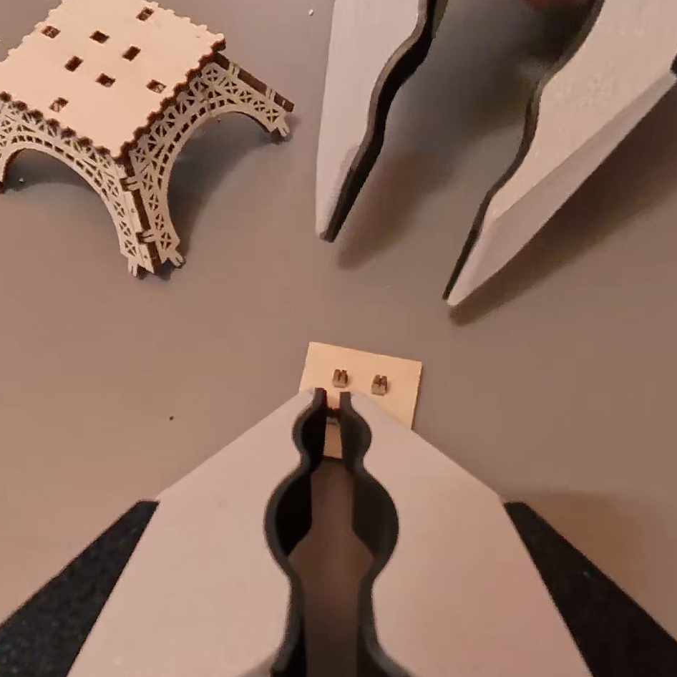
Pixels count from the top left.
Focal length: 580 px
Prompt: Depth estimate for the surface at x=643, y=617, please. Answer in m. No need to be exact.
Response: It's roughly 0.07 m from the lens.

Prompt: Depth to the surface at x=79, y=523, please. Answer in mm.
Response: I'd say 143 mm.

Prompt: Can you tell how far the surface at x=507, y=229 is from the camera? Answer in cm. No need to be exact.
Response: Close to 15 cm.

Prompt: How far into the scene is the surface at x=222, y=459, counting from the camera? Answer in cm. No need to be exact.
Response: It's about 11 cm away.

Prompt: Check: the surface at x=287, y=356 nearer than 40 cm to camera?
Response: Yep

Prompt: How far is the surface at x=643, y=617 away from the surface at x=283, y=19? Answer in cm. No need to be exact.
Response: Best guess: 22 cm.

